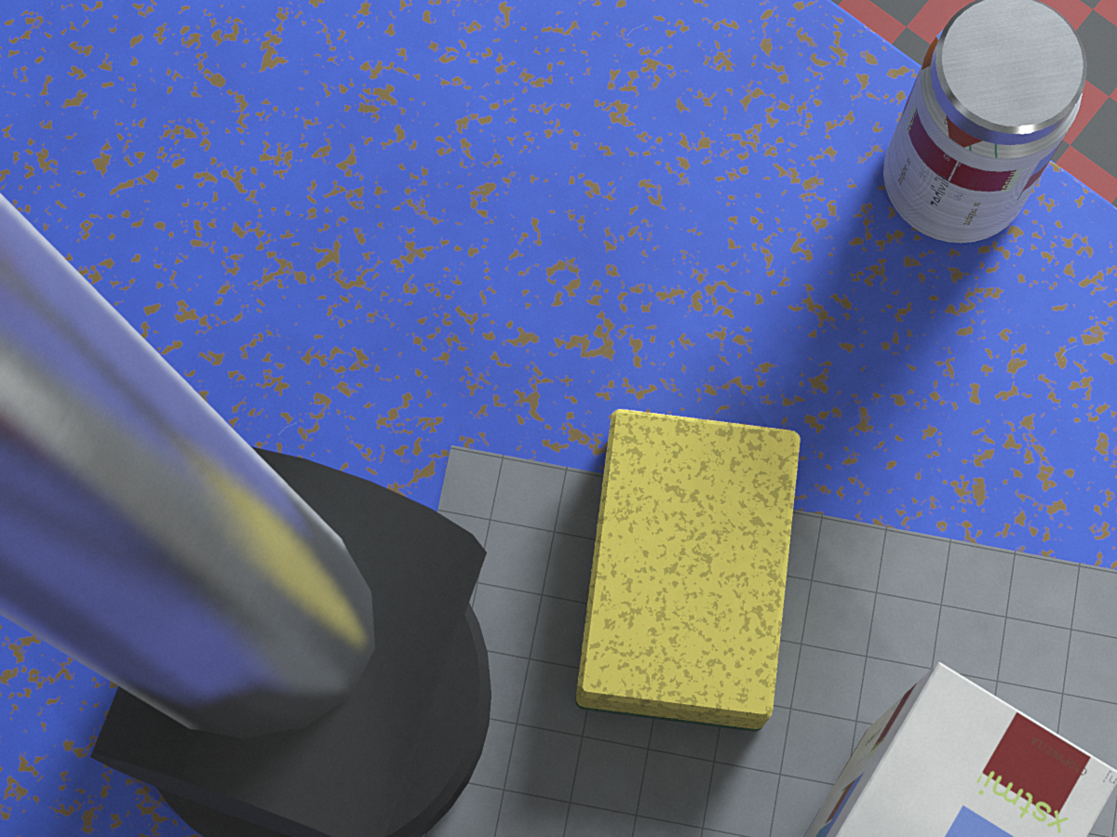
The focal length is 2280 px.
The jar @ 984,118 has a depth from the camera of 834 millimetres.
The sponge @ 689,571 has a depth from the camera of 872 millimetres.
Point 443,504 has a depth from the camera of 913 millimetres.
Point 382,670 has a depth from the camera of 752 millimetres.
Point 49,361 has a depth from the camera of 501 millimetres.
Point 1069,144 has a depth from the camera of 1951 millimetres.
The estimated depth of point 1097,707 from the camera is 895 millimetres.
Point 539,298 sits 937 millimetres from the camera.
